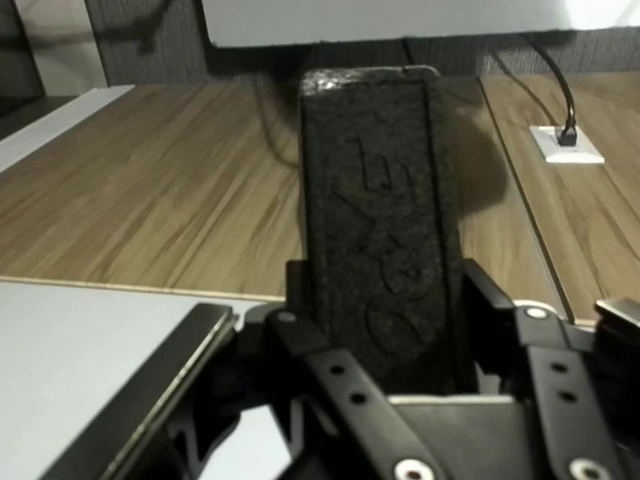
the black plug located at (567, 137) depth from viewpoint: 79.1 cm
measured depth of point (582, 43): 109.9 cm
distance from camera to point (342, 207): 15.1 cm
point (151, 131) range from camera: 105.5 cm
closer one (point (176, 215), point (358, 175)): Point (358, 175)
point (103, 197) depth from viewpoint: 79.9 cm
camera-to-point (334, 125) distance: 15.8 cm
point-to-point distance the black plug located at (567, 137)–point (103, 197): 75.5 cm
